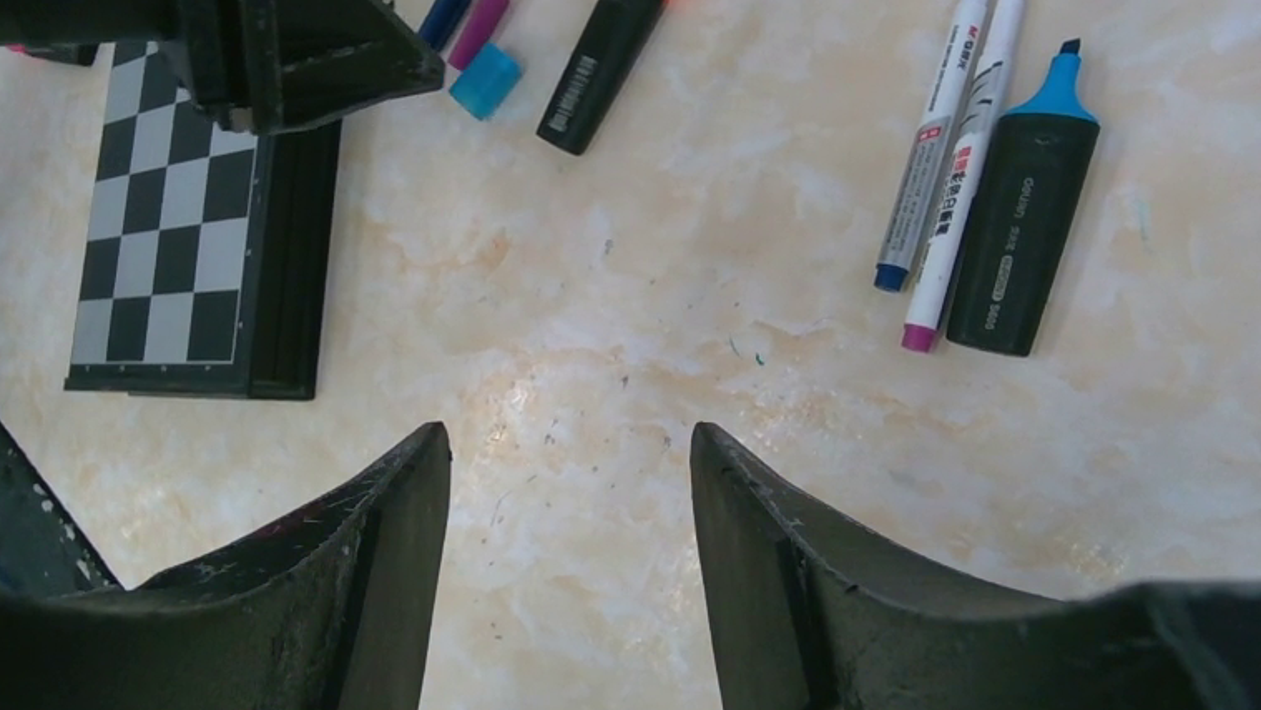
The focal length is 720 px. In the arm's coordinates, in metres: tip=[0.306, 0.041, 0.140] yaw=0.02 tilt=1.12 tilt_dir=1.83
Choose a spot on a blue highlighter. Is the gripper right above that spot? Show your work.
Blue highlighter: pixel (1027, 203)
Where the gripper would land: (733, 460)
Gap right in the image ≈ 0.101 m
Gap up in the image ≈ 0.075 m
Image right, in the arm's axes = (cos(yaw), sin(yaw)) = (cos(0.02), sin(0.02)) = (1.000, 0.020)
Image up, in the arm's axes = (-sin(yaw), cos(yaw)) = (-0.020, 1.000)
Move = gap right × image right + gap up × image up = 0.101 × (1.000, 0.020) + 0.075 × (-0.020, 1.000) = (0.100, 0.077) m
New position = tip + move = (0.306, 0.041) + (0.100, 0.077) = (0.406, 0.118) m
Distance to move = √(0.100² + 0.077²) = 0.126 m
Lined up (within 0.02 m)? 0.126 ≥ 0.02, so no
